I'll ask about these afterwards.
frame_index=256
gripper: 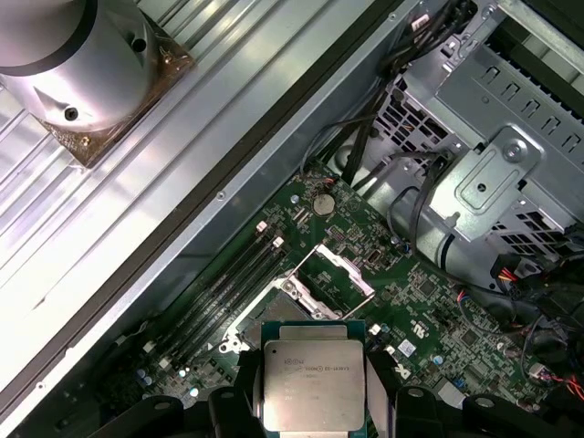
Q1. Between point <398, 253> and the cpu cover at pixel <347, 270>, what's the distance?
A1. roughly 2.0 inches

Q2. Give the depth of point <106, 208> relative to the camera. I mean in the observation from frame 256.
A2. Maybe 14.5 inches.

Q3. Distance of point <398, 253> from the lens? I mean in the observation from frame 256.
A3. Roughly 13.2 inches from the viewpoint.

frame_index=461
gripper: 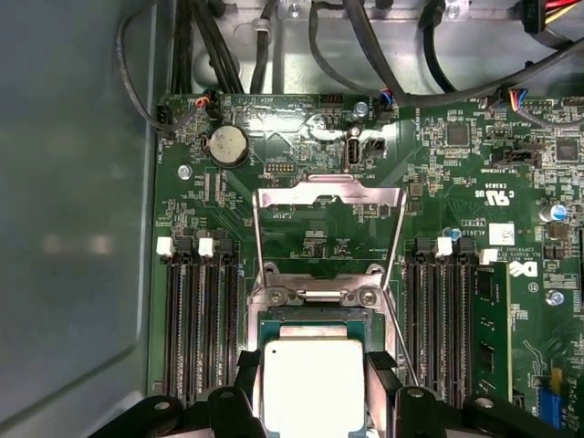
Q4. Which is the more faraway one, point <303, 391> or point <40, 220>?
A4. Point <303, 391>, I'd say.

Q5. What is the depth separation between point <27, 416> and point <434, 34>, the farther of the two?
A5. Roughly 4.0 inches farther from the camera.

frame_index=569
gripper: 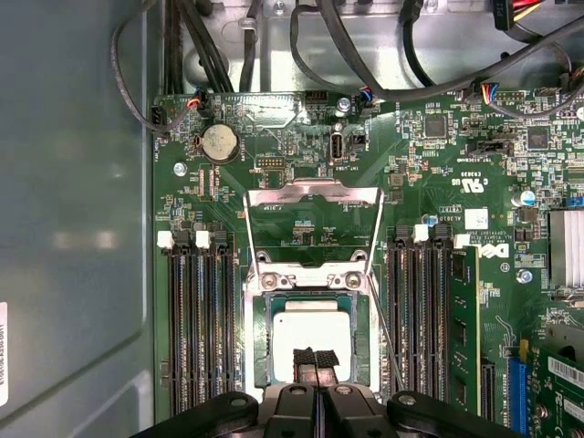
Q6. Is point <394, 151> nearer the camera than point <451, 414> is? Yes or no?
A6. No.

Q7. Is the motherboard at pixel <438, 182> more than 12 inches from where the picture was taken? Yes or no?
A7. No.

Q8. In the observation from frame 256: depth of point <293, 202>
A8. About 13.4 inches.

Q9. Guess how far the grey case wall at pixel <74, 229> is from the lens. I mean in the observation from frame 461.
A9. 5.1 inches, roughly.

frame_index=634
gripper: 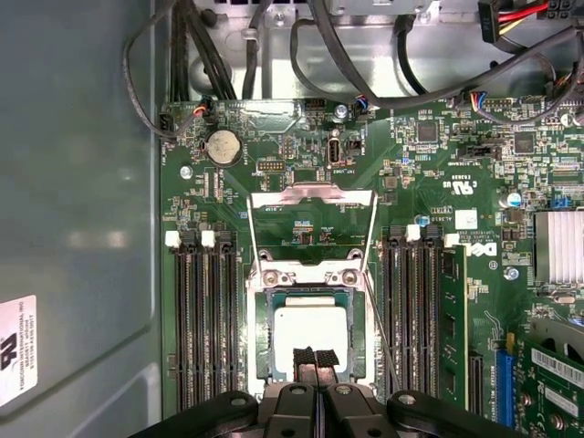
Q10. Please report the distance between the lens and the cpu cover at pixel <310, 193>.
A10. Somewhere near 8.5 inches.

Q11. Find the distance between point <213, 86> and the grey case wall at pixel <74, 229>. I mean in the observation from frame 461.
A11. Close to 4.9 inches.

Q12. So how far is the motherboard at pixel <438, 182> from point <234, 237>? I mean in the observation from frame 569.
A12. ~4.7 inches

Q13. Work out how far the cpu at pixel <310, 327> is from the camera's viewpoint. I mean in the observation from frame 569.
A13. It's about 7.7 inches away.

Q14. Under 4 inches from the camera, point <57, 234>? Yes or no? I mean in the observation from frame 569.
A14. No.

